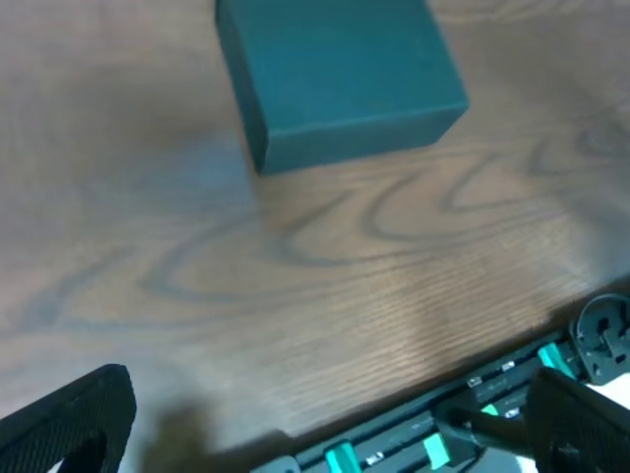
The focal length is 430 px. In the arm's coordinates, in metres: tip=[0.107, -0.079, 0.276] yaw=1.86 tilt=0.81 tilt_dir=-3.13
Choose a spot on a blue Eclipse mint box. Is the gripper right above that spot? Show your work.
Blue Eclipse mint box: at (347, 84)
Going straight down, the gripper lands at: (231, 377)
Offset right in the picture ≈ 0.074 m
Offset up in the picture ≈ 0.243 m
Picture right, in the arm's axes = (cos(yaw), sin(yaw)) = (cos(1.86), sin(1.86)) = (-0.285, 0.958)
Picture up, in the arm's axes = (-sin(yaw), cos(yaw)) = (-0.958, -0.285)
Move = offset right × picture right + offset up × picture up = 0.074 × (-0.285, 0.958) + 0.243 × (-0.958, -0.285) = (-0.254, 0.002) m
Target = tip + move = (0.107, -0.079) + (-0.254, 0.002) = (-0.147, -0.077) m
Length of the move = √((-0.254)² + 0.002²) = 0.254 m
Lined up (within 0.02 m)? 0.254 ≥ 0.02, so no
